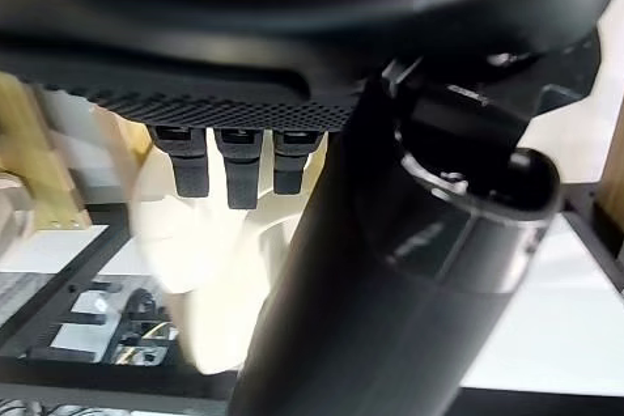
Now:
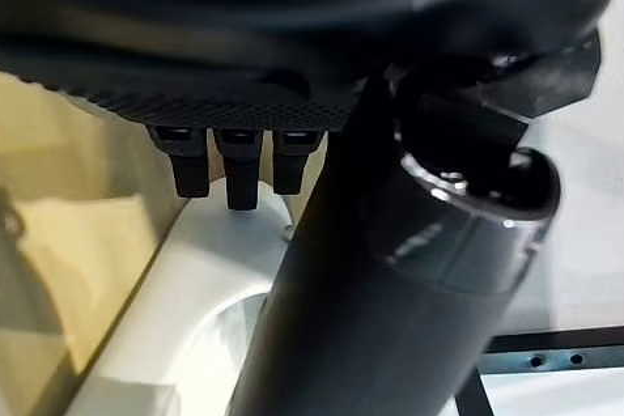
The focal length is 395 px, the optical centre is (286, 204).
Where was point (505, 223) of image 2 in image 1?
on the gripper
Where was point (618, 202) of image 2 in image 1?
hidden
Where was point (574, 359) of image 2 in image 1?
hidden
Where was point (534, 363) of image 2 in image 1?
hidden
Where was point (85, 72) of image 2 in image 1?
on the gripper
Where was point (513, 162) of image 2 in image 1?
on the gripper
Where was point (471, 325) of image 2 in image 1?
on the gripper
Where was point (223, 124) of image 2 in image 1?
on the gripper
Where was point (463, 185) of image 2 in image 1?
on the gripper
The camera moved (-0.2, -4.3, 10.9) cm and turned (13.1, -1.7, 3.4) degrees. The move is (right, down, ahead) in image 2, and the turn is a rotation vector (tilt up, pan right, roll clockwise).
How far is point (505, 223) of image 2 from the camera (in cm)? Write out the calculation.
Same point in image 1: it moves with the camera, so can't triangulate
Estimated depth ≈ 4.3 cm
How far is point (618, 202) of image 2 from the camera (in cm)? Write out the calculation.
Same point in image 1: hidden, so can't triangulate
Estimated depth ≈ 32.5 cm
